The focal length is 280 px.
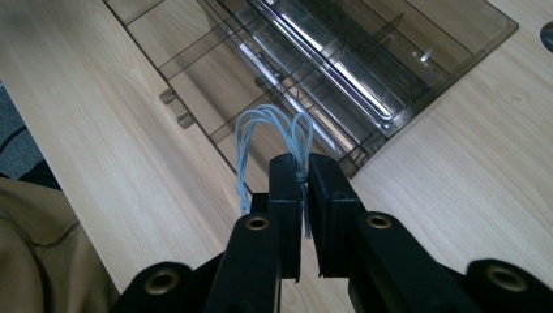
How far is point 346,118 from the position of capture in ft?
0.959

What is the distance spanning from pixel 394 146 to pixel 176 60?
0.828 feet

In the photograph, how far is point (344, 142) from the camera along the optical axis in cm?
28.3

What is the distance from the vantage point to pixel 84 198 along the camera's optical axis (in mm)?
275

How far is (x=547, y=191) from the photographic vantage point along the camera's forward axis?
0.263m

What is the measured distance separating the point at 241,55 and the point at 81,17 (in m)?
0.207

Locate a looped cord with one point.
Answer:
(274, 133)

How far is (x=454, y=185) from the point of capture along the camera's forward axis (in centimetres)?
26.7

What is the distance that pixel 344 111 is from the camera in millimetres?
295

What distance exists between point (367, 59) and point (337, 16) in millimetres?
66

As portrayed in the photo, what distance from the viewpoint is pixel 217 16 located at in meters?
0.334

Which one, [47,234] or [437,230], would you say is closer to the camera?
[437,230]

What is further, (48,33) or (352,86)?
(48,33)

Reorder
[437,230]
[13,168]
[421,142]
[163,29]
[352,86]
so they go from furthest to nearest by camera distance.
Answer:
[13,168]
[163,29]
[352,86]
[421,142]
[437,230]

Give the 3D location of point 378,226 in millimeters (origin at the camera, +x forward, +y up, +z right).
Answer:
(69, -17, 25)

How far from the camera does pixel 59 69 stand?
32.1cm

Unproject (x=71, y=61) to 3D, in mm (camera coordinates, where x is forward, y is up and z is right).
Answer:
(323, 109, -236)

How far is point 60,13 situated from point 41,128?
152mm
